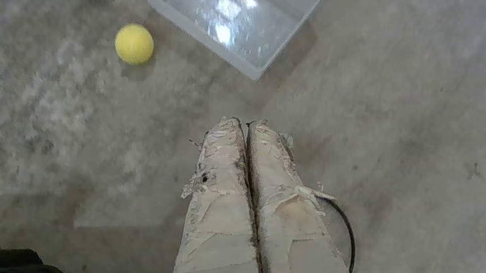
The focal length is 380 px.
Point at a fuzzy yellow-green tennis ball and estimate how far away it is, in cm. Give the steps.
Location: (135, 42)
Edges: (134, 23), (134, 64)
Apparent size = 64 - 23 = 41 px
Actual size ≈ 6.6 cm
Depth = focal length · actual size / apparent size = 380 · 6.6 / 41 = 61.2 cm
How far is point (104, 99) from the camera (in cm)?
65.7
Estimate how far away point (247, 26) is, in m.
0.669
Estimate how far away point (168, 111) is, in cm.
64.8
